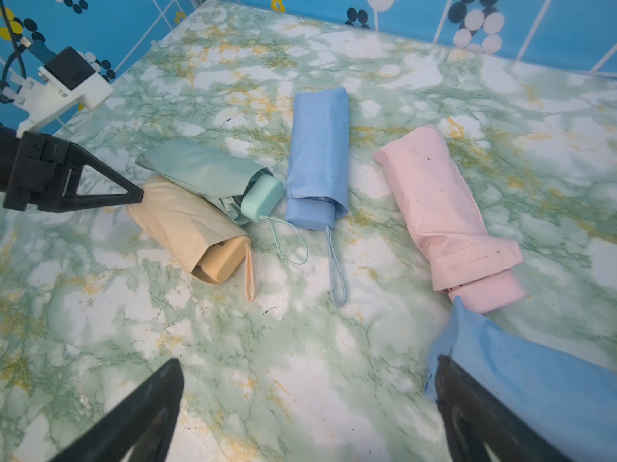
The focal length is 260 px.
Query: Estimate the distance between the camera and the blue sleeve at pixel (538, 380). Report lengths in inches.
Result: 6.7 inches.
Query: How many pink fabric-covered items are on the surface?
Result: One
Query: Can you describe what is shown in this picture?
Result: Several pastel fabric-covered items lie on a marble-patterned surface in front of a blue backdrop, with black gripper parts at the edges of the view.
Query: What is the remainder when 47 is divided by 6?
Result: The remainder is 5.
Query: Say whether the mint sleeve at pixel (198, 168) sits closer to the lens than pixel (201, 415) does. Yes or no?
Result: No.
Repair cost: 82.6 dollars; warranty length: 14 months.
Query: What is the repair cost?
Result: The repair cost is 82.6 dollars.
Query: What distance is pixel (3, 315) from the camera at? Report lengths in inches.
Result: 12.2 inches.
